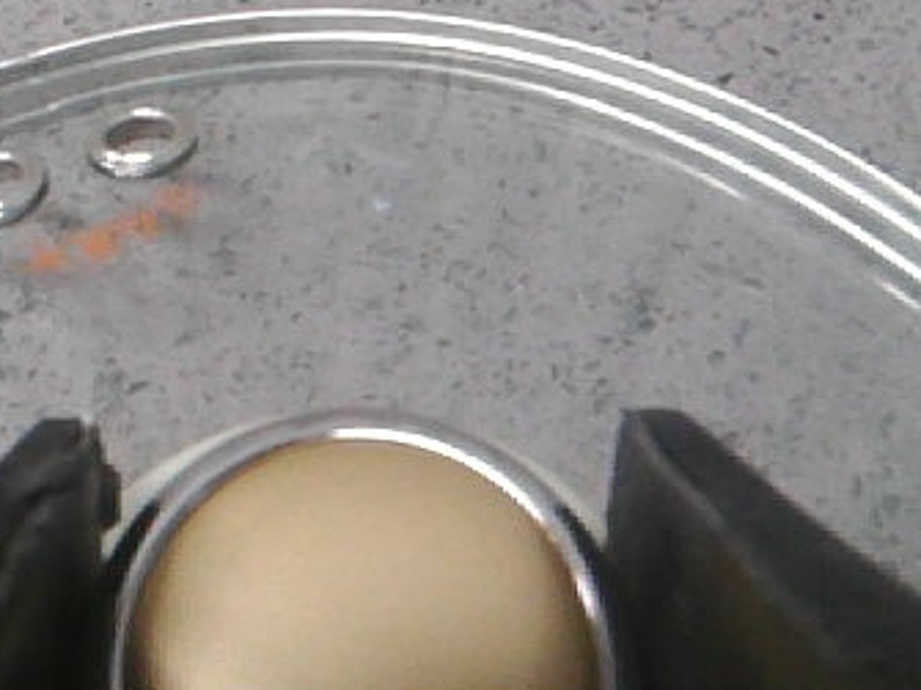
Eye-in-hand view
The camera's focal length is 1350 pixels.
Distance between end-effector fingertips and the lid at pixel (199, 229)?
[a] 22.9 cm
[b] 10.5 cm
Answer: [b] 10.5 cm
